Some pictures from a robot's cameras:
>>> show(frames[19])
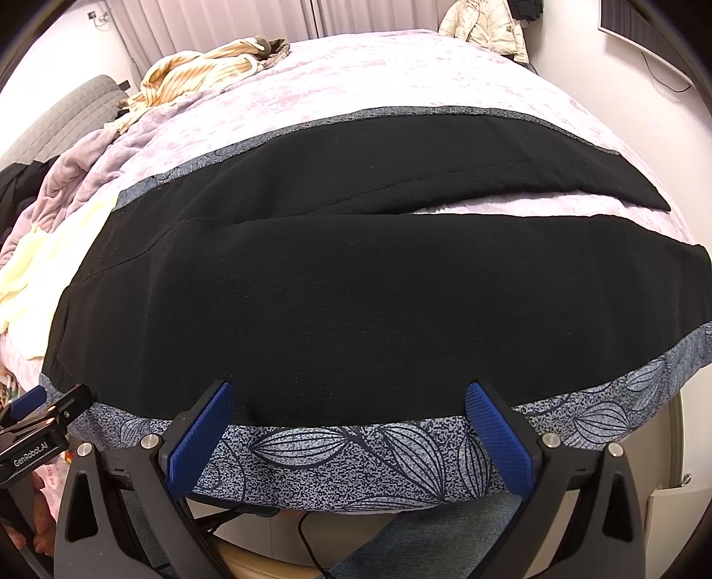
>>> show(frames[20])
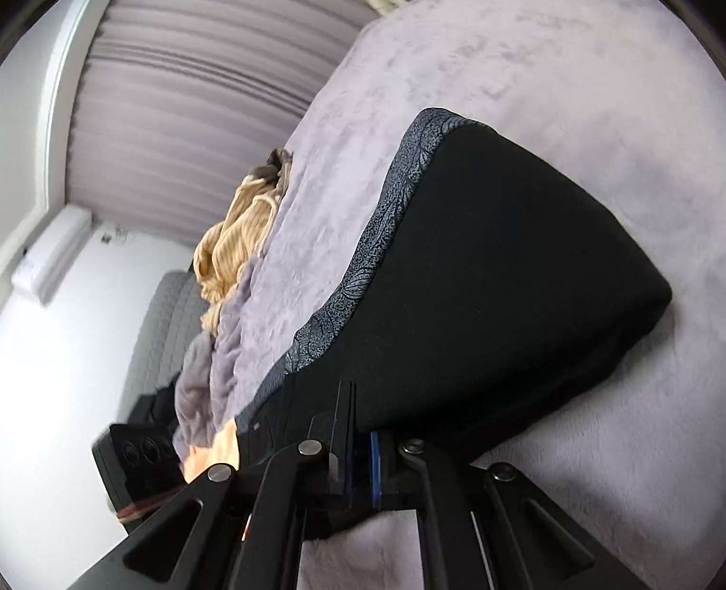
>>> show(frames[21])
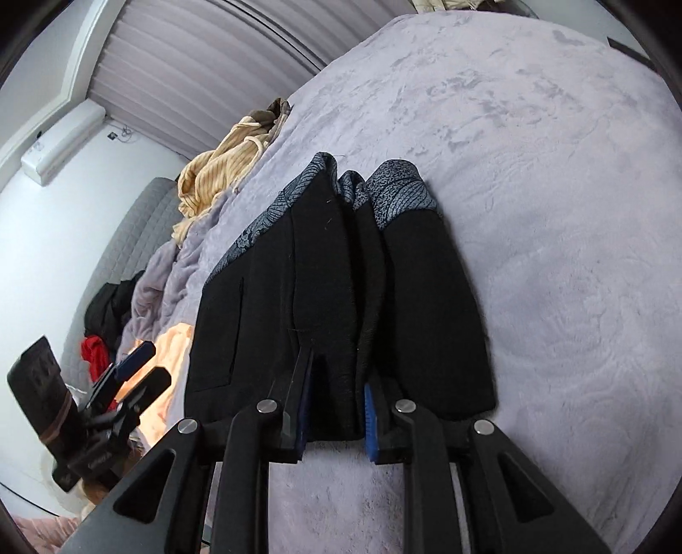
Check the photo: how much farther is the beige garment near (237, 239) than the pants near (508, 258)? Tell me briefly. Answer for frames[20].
by 84.3 centimetres
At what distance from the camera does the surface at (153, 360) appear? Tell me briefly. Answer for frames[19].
The depth is 14.2 centimetres.
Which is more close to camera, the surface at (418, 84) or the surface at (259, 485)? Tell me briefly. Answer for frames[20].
The surface at (259, 485), I think.
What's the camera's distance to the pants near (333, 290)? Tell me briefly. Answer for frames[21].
Around 13.5 centimetres.
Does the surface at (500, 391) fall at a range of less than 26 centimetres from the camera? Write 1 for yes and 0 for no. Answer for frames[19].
1
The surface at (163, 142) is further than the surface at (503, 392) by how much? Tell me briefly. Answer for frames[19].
Roughly 27.5 centimetres farther from the camera.
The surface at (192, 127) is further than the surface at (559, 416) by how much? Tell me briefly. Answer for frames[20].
133.5 centimetres farther.
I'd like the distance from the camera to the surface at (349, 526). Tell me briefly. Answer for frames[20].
About 17.3 centimetres.
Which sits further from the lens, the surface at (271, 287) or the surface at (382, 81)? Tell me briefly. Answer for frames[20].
The surface at (271, 287), by depth.
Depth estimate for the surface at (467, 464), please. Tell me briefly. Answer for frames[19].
Close to 11.0 centimetres.
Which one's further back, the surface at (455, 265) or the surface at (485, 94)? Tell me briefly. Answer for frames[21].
The surface at (485, 94) is the more distant one.
